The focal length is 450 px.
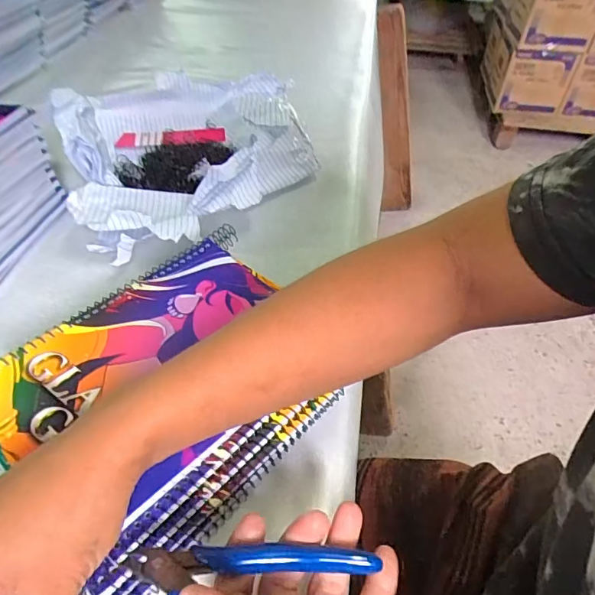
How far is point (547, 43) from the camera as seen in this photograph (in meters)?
1.87

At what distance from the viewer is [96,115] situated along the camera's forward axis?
56.1 cm

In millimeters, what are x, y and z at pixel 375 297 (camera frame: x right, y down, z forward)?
(41, 0, 240)

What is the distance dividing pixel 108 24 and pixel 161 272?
0.82 meters

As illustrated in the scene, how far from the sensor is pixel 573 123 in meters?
2.10

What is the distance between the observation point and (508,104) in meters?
2.13

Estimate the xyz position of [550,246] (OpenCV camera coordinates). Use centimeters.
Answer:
(11.8, -2.4, 21.3)

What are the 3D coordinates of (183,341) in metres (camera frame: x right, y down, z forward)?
(-0.078, 0.030, 0.311)

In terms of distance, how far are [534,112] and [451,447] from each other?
1.69m

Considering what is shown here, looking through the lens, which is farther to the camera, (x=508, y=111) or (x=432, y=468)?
(x=508, y=111)

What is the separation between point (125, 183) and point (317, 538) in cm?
44.4

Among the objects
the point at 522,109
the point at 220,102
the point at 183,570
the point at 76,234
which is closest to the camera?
the point at 183,570

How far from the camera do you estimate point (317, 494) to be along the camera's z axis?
292mm

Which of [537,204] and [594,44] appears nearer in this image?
[537,204]

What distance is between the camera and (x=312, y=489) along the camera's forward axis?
294mm

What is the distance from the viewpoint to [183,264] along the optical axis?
0.36 m

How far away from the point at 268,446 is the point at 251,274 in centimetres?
13.3

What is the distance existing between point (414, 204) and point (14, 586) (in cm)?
180.6

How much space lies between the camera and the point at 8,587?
18.4 cm

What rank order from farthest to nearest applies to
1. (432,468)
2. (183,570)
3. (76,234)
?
1. (76,234)
2. (432,468)
3. (183,570)

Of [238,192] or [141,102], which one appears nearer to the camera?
[238,192]

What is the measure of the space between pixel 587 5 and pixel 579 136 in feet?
1.92

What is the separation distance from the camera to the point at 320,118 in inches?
25.42
